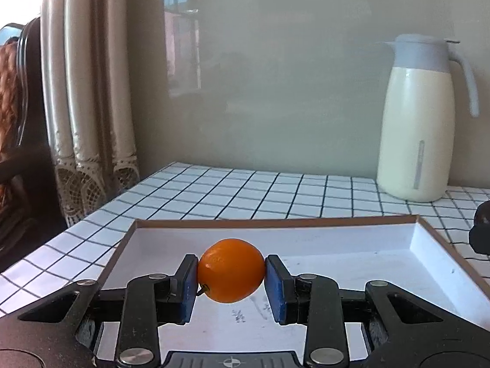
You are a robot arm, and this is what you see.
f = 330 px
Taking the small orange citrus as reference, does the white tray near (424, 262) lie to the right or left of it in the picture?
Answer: right
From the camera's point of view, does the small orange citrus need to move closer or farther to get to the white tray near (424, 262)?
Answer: farther
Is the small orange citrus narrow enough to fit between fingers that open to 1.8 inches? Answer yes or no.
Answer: yes
